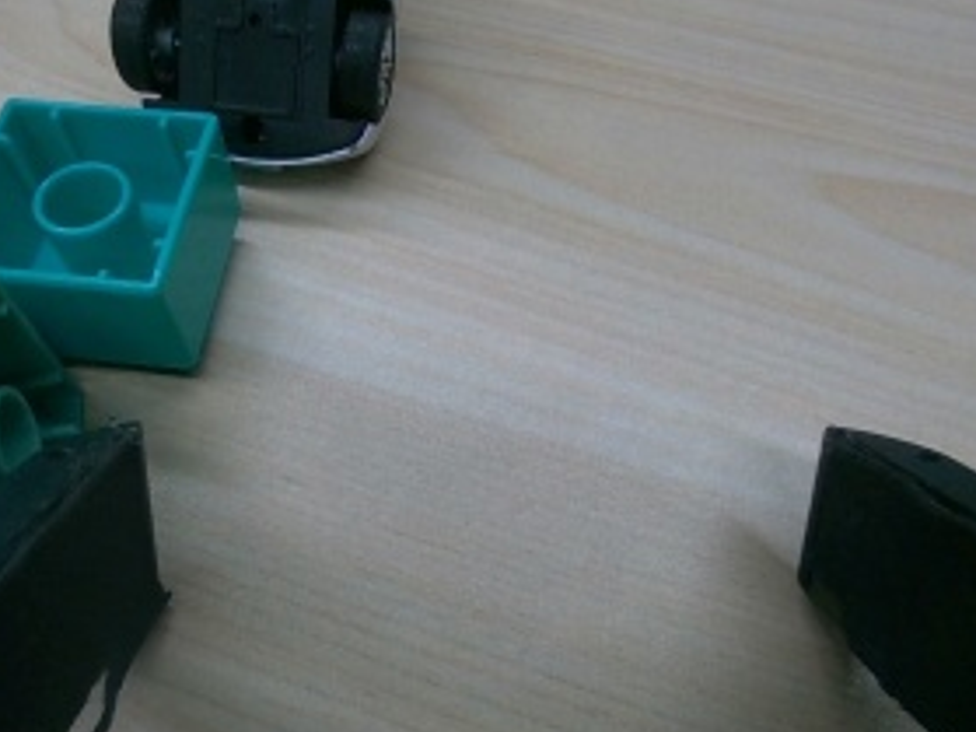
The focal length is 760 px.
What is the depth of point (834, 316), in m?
0.120
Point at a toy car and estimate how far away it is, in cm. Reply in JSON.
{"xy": [274, 57], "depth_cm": 11.7}
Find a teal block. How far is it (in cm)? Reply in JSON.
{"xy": [96, 201], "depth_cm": 10.8}
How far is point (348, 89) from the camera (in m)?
0.118
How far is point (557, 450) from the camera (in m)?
0.109
